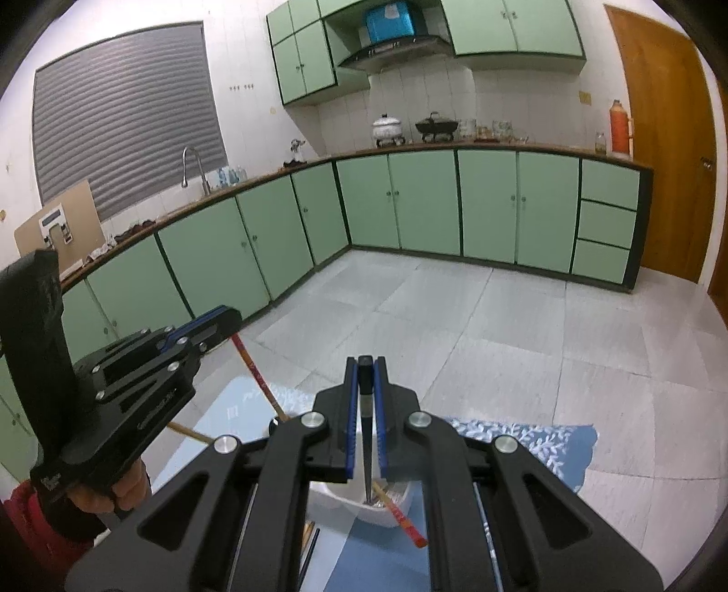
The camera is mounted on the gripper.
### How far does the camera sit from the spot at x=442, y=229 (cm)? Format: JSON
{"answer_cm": 174.3}

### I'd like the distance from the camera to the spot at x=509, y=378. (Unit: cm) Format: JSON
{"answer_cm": 95.7}

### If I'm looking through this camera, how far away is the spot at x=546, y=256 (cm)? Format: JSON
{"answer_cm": 139.9}

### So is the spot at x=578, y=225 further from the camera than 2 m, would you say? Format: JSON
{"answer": false}

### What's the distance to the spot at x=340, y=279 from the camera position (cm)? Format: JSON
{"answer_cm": 189.7}

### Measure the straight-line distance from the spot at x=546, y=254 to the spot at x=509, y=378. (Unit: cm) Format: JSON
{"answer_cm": 88.2}

